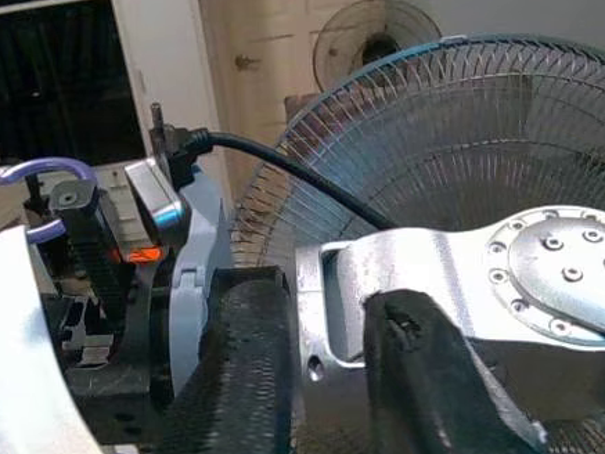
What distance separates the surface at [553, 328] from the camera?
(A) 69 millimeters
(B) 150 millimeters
B
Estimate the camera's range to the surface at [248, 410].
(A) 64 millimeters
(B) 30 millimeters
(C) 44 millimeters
A
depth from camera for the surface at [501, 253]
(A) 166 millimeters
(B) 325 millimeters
A
